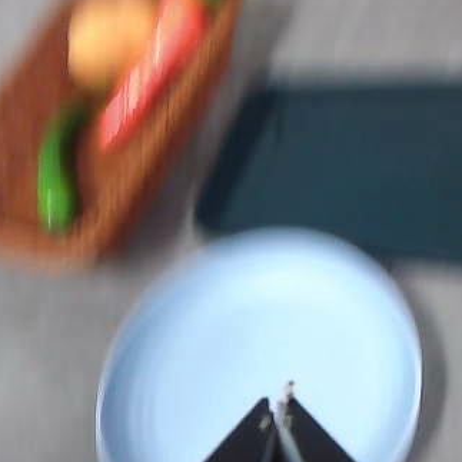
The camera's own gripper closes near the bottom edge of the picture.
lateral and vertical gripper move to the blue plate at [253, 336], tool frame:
Left 0.6 inches, down 4.3 inches
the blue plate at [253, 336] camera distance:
16.6 inches
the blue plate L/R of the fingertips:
Left
